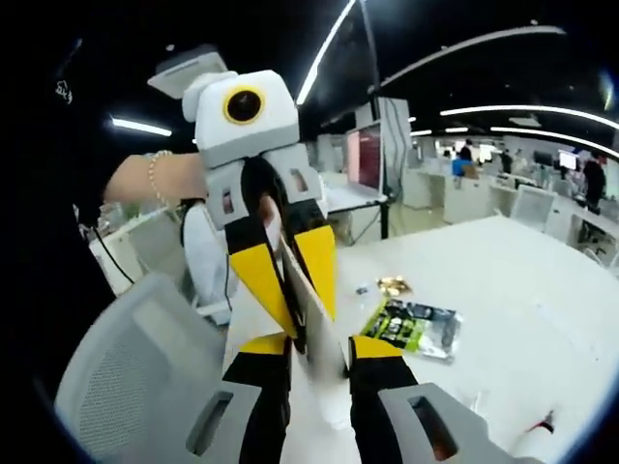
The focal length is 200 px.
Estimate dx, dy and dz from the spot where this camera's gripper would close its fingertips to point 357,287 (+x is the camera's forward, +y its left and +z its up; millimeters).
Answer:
(298, -66, -44)

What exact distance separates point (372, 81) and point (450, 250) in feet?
1.636

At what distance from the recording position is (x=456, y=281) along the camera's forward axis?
378 mm

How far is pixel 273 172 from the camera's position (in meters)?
0.137

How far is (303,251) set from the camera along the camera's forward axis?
0.342 feet

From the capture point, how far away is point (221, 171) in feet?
0.426

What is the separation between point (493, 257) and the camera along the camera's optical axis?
0.430 m

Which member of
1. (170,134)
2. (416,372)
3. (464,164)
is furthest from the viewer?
(170,134)

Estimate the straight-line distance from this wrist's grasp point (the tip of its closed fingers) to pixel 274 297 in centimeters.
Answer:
5.5

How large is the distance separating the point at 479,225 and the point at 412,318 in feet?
2.076

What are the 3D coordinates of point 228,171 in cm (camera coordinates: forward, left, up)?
(13.0, 6.6, 5.0)

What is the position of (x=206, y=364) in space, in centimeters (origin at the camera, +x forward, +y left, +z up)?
(23.9, 17.8, -19.3)

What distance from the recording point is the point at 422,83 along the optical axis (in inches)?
114.97

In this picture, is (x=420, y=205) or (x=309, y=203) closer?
(x=309, y=203)

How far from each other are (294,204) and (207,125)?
0.081 meters

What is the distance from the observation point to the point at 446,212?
102.78 inches

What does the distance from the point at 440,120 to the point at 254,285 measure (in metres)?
5.960

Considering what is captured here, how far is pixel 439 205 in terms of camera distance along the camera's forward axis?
3226 millimetres

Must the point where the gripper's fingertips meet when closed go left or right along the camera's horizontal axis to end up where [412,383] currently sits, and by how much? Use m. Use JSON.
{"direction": "right", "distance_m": 0.021}

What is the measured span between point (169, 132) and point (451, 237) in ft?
18.522

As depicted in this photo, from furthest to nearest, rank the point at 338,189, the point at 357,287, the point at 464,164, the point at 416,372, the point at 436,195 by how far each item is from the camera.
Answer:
the point at 436,195 → the point at 464,164 → the point at 338,189 → the point at 357,287 → the point at 416,372

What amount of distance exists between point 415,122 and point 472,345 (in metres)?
5.856

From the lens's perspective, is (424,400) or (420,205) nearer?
(424,400)

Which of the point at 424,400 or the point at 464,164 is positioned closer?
the point at 424,400

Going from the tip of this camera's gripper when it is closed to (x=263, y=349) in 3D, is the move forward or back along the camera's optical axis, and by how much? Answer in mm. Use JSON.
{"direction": "back", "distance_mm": 41}

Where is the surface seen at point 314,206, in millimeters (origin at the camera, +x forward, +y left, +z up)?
(119, 4, 21)

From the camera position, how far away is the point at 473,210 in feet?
6.771
